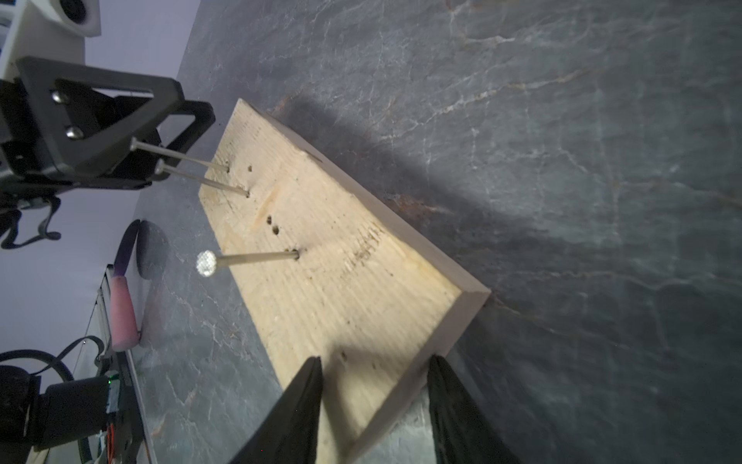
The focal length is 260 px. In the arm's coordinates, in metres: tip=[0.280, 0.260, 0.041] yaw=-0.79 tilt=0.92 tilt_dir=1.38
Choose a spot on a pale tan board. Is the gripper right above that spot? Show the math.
Pale tan board: pixel (375, 302)
Where the gripper would land: (374, 374)
Gap right in the picture ≈ 0.008 m
Gap up in the picture ≈ 0.023 m
Picture right, in the arm's axes = (cos(yaw), sin(yaw)) = (cos(-0.79), sin(-0.79)) = (0.704, -0.710)
Picture up, in the arm's axes = (-sin(yaw), cos(yaw)) = (0.710, 0.704)
Move = gap right × picture right + gap up × picture up = 0.008 × (0.704, -0.710) + 0.023 × (0.710, 0.704) = (0.022, 0.011) m
New position = tip + move = (0.280, 0.260) + (0.022, 0.011) = (0.302, 0.271) m
Distance to move = √(0.022² + 0.011²) = 0.025 m
Lined up (within 0.02 m)? 0.025 ≥ 0.02, so no
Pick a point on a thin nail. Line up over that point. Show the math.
Thin nail: pixel (137, 145)
Where the gripper would land: (374, 374)
Gap right in the picture ≈ -0.139 m
Gap up in the picture ≈ 0.108 m
Picture right, in the arm's axes = (cos(yaw), sin(yaw)) = (cos(-0.79), sin(-0.79)) = (0.704, -0.710)
Picture up, in the arm's axes = (-sin(yaw), cos(yaw)) = (0.710, 0.704)
Move = gap right × picture right + gap up × picture up = -0.139 × (0.704, -0.710) + 0.108 × (0.710, 0.704) = (-0.021, 0.175) m
New position = tip + move = (0.280, 0.260) + (-0.021, 0.175) = (0.259, 0.435) m
Distance to move = √((-0.021)² + 0.175²) = 0.176 m
Already lined up (within 0.02 m)? 0.176 ≥ 0.02, so no
